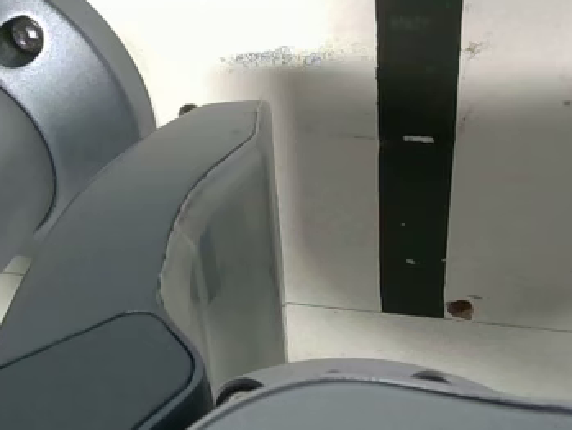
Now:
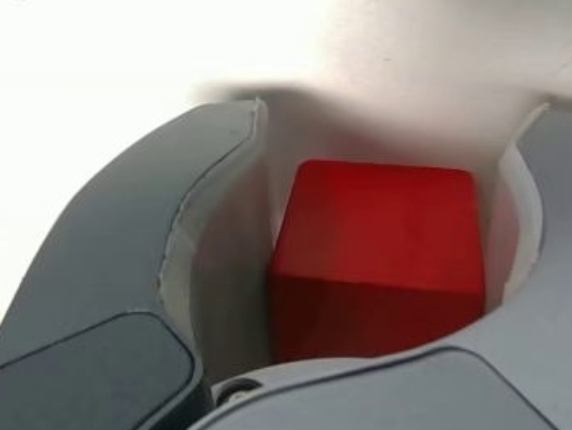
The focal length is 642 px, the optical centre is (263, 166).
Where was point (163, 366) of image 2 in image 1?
on the gripper
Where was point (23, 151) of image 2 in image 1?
out of view
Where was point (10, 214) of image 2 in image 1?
out of view
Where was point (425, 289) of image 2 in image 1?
out of view
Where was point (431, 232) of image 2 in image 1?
out of view
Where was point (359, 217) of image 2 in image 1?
out of view
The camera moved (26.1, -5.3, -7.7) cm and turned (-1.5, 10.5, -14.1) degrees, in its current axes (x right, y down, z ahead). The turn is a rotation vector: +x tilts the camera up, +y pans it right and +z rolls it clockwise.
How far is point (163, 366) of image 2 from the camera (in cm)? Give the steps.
Same point in image 1: it moves with the camera, so can't triangulate
Depth by eye ≈ 6.9 cm
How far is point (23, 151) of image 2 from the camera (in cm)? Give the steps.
Same point in image 1: out of view, so can't triangulate
Depth by eye ≈ 16.9 cm
